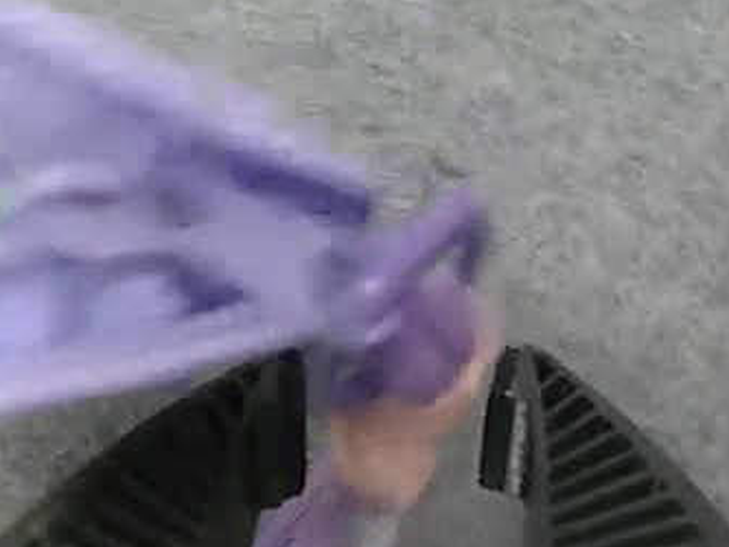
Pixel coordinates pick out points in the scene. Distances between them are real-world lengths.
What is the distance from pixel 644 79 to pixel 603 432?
8.94 inches

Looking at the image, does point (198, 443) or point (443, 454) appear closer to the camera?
point (198, 443)

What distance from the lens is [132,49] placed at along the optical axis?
0.316 m

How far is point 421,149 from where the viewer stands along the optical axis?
11.76 inches

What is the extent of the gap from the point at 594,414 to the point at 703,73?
0.773ft

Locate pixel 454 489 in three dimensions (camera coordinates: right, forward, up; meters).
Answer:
(0.022, 0.245, -0.052)

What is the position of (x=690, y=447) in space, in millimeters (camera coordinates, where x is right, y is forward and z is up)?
(83, 253, -44)

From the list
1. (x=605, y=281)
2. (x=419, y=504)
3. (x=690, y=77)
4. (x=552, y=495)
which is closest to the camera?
(x=552, y=495)

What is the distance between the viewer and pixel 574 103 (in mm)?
311

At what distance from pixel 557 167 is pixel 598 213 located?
0.064 feet

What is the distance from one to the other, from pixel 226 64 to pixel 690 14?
0.527ft

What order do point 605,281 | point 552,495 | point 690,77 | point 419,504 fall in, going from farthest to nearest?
1. point 690,77
2. point 605,281
3. point 419,504
4. point 552,495

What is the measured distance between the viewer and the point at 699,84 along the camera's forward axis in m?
0.318

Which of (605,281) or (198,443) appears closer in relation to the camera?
(198,443)

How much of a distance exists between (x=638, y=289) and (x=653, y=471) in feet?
0.585

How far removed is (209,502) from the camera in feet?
0.334

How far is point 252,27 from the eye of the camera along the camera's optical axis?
1.059 feet

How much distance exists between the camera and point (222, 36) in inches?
12.59

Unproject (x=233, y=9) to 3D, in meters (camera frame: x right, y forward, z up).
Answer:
(-0.044, 0.327, 0.089)

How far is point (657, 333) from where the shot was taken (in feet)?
0.884

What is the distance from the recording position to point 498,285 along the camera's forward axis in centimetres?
27.5

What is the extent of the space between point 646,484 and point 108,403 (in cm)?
17.7

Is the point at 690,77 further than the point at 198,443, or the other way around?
the point at 690,77
